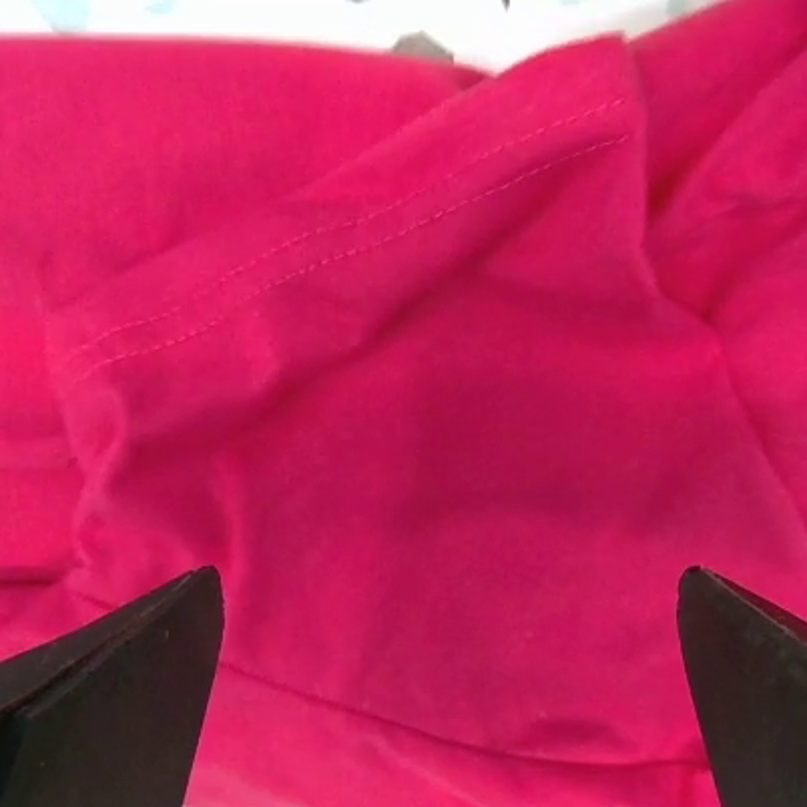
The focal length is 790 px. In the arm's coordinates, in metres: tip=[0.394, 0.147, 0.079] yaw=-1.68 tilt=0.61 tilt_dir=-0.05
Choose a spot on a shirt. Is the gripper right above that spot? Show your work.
Shirt: pixel (402, 402)
Spot straight below the gripper: (458, 508)
Gap right in the image ≈ -0.014 m
Gap up in the image ≈ 0.028 m
Image right, in the arm's axes = (cos(yaw), sin(yaw)) = (cos(-1.68), sin(-1.68)) = (-0.109, -0.994)
Image up, in the arm's axes = (-sin(yaw), cos(yaw)) = (0.994, -0.109)
Move = gap right × image right + gap up × image up = -0.014 × (-0.109, -0.994) + 0.028 × (0.994, -0.109) = (0.029, 0.011) m
Goal = tip + move = (0.394, 0.147) + (0.029, 0.011) = (0.423, 0.158) m
Distance to move = √(0.029² + 0.011²) = 0.031 m
Lined up (within 0.02 m)? 0.031 ≥ 0.02, so no
